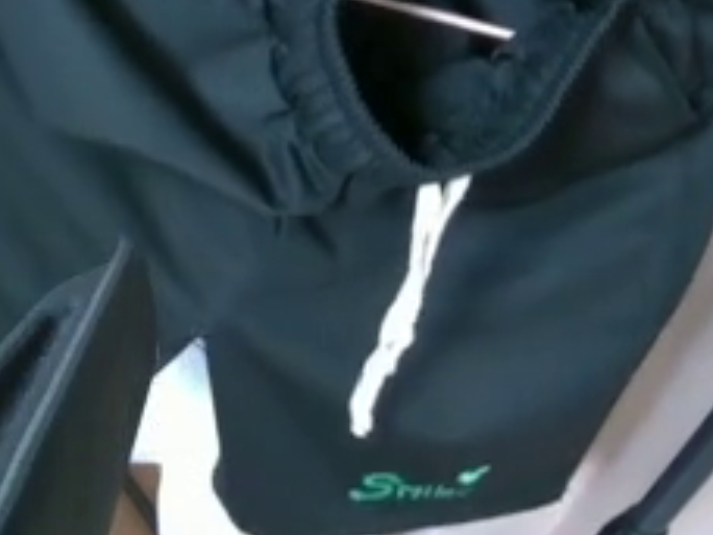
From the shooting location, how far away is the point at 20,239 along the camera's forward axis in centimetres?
46.8

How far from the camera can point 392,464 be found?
0.648 meters

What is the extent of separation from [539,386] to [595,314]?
0.059 meters

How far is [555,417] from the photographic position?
64.3 centimetres

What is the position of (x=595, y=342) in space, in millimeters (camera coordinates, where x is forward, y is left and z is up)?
(596, -145, -45)

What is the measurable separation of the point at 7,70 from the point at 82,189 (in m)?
0.061

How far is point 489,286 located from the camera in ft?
1.799

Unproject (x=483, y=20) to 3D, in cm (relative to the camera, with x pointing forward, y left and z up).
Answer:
(46.6, -5.9, 11.2)

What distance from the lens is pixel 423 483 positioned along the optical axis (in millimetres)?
679

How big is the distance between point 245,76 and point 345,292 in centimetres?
14.7

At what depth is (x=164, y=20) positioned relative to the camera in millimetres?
398

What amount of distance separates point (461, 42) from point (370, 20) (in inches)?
1.70

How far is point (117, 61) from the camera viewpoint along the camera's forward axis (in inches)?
15.33

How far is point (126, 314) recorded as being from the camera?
12.2cm

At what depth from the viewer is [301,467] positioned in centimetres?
64.7

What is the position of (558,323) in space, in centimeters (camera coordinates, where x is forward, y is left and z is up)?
(58.3, -11.9, -3.3)

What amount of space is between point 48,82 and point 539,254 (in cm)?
26.5

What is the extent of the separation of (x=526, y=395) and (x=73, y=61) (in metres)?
0.343
